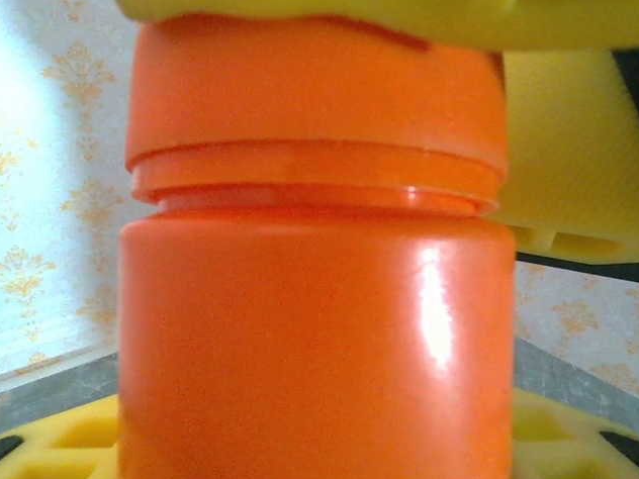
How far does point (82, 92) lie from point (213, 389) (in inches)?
16.40

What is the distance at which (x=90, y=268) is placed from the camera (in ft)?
1.407

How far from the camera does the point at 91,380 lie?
1.293ft

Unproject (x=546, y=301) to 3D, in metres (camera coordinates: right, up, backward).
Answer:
(0.333, -0.091, -0.584)

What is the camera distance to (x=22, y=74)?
1.102 feet

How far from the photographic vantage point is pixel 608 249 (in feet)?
0.230

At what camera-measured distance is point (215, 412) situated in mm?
48

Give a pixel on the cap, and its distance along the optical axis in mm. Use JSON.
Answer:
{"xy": [320, 90], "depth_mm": 45}

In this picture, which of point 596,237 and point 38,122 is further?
point 38,122

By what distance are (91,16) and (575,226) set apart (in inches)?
16.99

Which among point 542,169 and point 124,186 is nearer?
point 542,169

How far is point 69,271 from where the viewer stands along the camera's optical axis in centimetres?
41.4

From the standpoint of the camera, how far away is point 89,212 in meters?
0.410

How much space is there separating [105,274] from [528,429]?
0.467m

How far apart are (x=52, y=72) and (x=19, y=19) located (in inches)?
1.65

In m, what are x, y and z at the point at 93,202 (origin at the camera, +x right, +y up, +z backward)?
(-0.236, 0.039, -0.409)

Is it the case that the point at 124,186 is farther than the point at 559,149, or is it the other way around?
the point at 124,186

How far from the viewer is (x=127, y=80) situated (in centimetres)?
39.4
